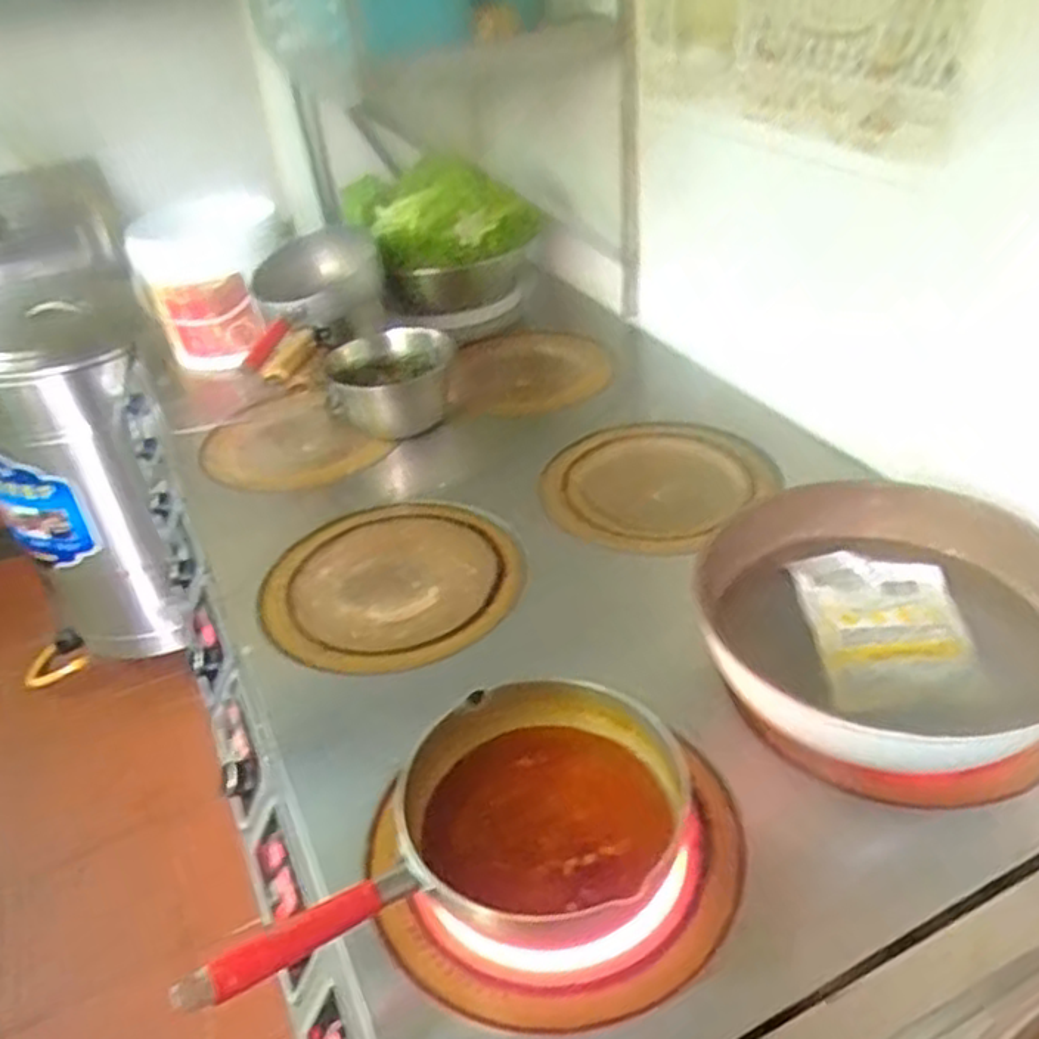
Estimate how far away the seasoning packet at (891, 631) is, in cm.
79.0
